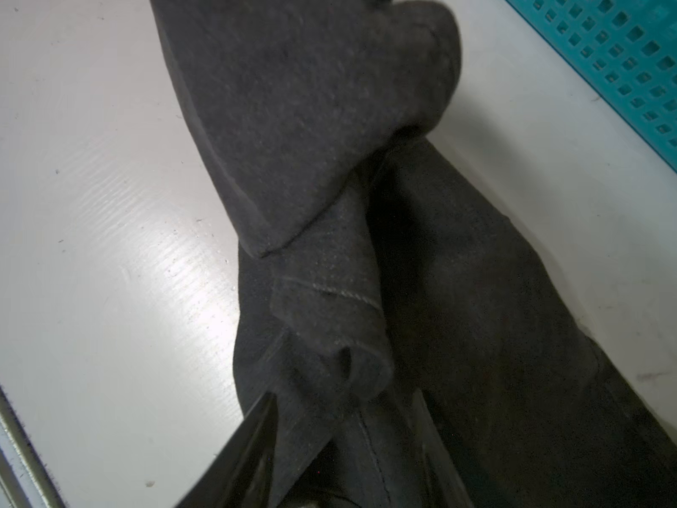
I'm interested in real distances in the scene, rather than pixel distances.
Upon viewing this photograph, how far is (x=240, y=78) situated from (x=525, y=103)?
203mm

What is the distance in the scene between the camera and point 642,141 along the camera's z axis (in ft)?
0.620

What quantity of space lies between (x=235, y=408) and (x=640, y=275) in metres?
0.271

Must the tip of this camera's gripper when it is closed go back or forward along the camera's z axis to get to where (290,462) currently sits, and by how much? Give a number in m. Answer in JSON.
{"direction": "forward", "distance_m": 0.033}

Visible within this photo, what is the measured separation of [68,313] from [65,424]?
0.211ft

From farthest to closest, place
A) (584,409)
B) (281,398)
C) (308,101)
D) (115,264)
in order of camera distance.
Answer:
(115,264), (584,409), (281,398), (308,101)

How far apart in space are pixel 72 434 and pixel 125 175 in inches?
6.21

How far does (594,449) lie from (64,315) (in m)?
0.337

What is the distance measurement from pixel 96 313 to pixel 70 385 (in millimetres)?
44

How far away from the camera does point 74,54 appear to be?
0.657 ft

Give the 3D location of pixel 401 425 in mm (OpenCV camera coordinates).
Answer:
(34, 86, 155)

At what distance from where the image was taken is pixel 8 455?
181 mm

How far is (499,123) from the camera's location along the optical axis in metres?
0.191

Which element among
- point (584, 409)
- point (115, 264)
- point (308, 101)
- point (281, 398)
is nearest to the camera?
point (308, 101)

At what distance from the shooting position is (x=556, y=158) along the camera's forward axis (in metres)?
0.189

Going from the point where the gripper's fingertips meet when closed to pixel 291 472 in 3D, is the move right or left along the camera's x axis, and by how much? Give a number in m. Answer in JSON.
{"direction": "left", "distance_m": 0.021}

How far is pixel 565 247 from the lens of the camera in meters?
0.184

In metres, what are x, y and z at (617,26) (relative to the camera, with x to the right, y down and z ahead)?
(0.153, -0.117, 0.151)

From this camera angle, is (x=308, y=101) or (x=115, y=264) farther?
(x=115, y=264)

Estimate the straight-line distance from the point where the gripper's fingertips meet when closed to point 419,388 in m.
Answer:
0.079

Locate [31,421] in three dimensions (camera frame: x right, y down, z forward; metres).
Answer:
(-0.194, 0.099, 0.183)

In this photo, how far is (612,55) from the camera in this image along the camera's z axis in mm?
163

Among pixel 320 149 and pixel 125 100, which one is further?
pixel 125 100

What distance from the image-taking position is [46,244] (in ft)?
0.626

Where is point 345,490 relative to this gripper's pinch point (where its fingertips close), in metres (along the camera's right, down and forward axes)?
(0.004, 0.077, 0.069)

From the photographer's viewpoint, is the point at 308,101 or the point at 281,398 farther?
the point at 281,398

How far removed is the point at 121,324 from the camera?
18.6 centimetres
